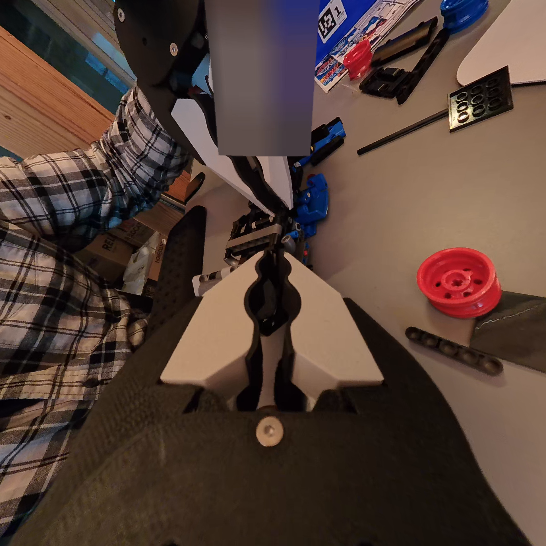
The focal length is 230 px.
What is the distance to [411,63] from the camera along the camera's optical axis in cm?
22.6

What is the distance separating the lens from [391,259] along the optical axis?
6.21 inches

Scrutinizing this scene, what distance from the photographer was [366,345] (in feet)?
0.24

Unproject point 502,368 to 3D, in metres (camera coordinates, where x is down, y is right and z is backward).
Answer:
(0.041, 0.099, -0.099)

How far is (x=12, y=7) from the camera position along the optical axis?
280.1 cm

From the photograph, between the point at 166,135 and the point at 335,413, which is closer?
the point at 335,413

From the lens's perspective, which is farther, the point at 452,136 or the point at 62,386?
the point at 62,386

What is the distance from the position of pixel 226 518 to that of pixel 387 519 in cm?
2.7

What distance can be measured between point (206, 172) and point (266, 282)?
0.46m

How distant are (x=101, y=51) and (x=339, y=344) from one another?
17.203 feet

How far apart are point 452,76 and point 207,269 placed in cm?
31.8

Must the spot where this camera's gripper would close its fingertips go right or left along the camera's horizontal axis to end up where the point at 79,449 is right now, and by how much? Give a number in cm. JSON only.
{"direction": "left", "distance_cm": 4.3}

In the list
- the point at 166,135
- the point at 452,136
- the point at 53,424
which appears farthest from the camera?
the point at 166,135

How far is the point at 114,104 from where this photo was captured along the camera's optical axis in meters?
3.62

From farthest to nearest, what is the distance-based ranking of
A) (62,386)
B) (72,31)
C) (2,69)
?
1. (72,31)
2. (2,69)
3. (62,386)

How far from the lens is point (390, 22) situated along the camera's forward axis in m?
0.28

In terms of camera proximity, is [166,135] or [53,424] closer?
[53,424]

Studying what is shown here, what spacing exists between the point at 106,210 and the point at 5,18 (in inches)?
190.94

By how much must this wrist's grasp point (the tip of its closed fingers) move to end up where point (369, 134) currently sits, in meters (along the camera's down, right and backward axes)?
(-0.120, 0.094, -0.070)

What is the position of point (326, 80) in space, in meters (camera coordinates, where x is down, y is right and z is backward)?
(-0.272, 0.075, -0.324)

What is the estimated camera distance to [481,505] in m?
0.04

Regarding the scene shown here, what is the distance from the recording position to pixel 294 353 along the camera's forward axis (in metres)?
0.07

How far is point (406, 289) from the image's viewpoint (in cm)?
14.3

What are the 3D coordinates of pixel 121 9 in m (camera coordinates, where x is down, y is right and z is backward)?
(-0.160, -0.092, -0.139)

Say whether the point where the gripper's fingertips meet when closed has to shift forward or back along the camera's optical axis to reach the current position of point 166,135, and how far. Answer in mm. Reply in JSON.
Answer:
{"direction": "forward", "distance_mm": 140}

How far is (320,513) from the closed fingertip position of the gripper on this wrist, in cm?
12.7
